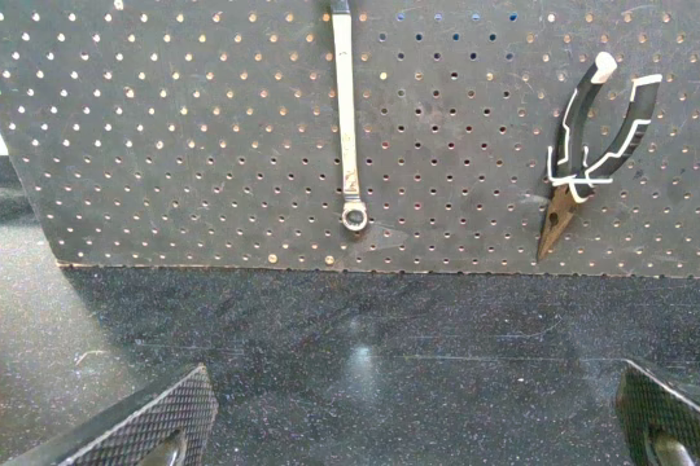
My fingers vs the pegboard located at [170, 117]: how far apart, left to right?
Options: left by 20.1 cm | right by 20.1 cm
left by 20.1 cm
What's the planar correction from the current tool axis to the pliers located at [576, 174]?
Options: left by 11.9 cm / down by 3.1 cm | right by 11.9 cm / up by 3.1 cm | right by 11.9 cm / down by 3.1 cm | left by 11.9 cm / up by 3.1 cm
right by 11.9 cm / down by 3.1 cm
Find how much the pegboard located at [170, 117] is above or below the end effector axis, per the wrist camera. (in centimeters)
up by 1.0 cm
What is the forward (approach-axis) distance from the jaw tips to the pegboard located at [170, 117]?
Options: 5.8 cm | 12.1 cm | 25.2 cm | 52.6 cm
25.2 cm
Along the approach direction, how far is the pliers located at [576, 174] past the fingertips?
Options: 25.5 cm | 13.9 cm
25.5 cm
